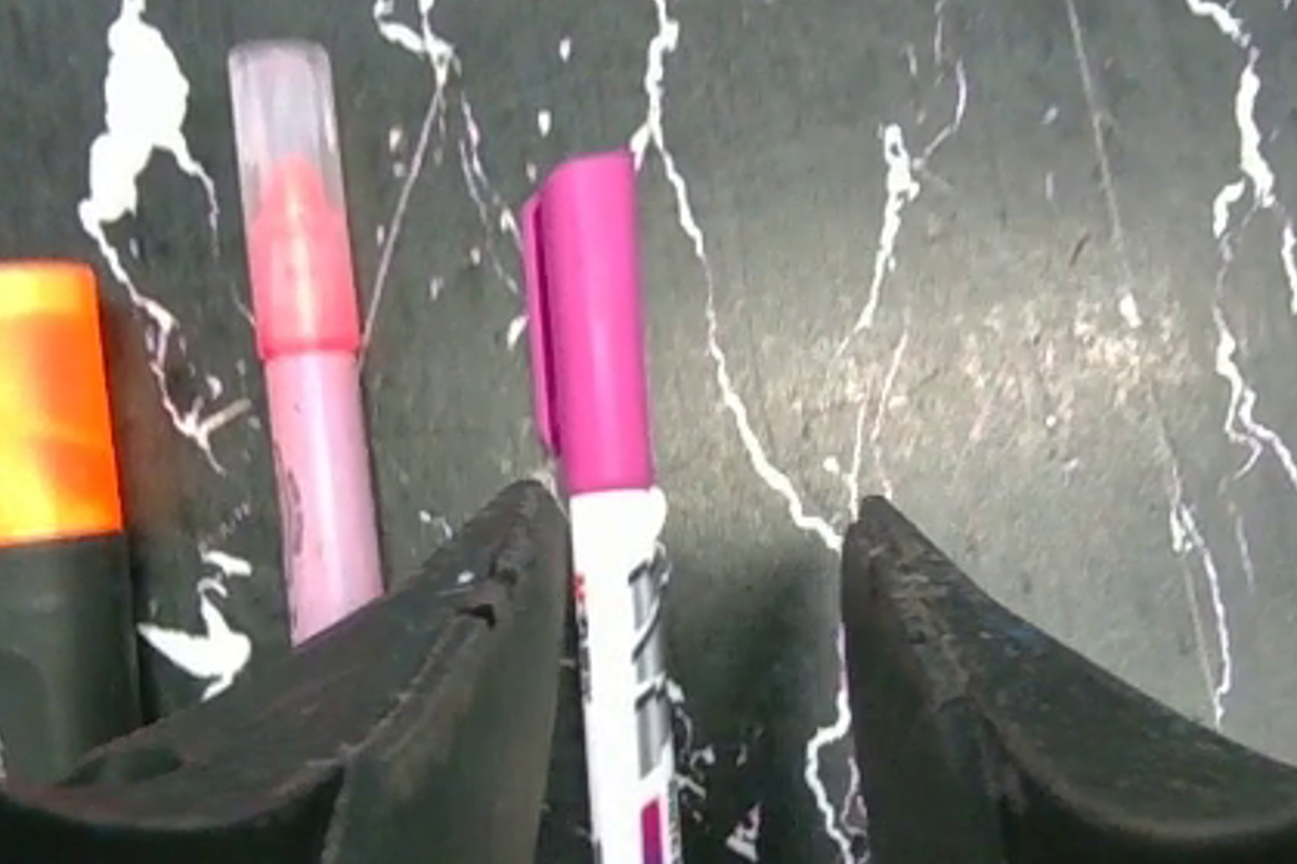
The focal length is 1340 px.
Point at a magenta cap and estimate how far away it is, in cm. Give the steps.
Position in the image: (583, 255)
Opposite edges: (575, 157), (595, 491)
Span in pixels = sqrt((595 - 575)**2 + (491 - 157)**2) = 335 px
Physical span ~ 4.1 cm
Depth = focal length * physical span / span in pixels = 1340 * 4.1 / 335 = 16.4 cm
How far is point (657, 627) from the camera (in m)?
0.16
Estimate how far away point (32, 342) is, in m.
0.15
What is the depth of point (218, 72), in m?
0.18
